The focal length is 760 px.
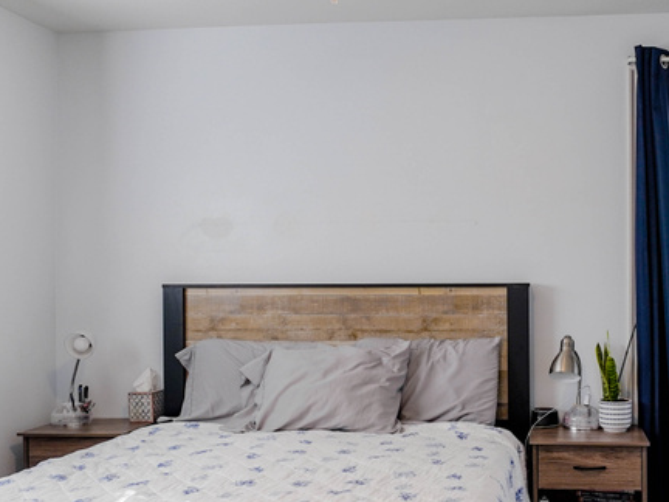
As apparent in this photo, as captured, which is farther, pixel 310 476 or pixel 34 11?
pixel 34 11

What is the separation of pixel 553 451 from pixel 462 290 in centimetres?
84

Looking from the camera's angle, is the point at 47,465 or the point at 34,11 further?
the point at 34,11

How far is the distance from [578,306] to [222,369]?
1599mm

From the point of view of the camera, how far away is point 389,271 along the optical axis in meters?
3.49

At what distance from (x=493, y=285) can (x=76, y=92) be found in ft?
7.24

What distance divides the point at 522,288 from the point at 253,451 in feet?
4.37

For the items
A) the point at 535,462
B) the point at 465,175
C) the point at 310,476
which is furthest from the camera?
the point at 465,175

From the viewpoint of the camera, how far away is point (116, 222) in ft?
12.7

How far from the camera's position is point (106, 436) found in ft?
11.2

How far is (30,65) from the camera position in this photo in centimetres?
379

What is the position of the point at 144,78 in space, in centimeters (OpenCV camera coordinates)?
(-86, -81, 386)

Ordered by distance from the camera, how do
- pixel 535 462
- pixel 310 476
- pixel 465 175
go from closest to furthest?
pixel 310 476
pixel 535 462
pixel 465 175

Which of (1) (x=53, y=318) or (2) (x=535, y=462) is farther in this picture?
(1) (x=53, y=318)

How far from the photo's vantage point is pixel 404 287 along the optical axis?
11.2ft

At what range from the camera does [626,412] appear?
292 centimetres

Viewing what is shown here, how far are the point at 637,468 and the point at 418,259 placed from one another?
1.33m

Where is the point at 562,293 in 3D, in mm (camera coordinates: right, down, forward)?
(1033, 193, 3284)

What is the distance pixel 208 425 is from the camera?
326 cm

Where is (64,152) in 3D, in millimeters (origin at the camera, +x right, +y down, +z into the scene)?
(-1253, -464, 3963)

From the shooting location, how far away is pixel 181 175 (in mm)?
3788

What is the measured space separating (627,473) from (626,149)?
4.61ft

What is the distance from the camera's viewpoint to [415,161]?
11.4ft
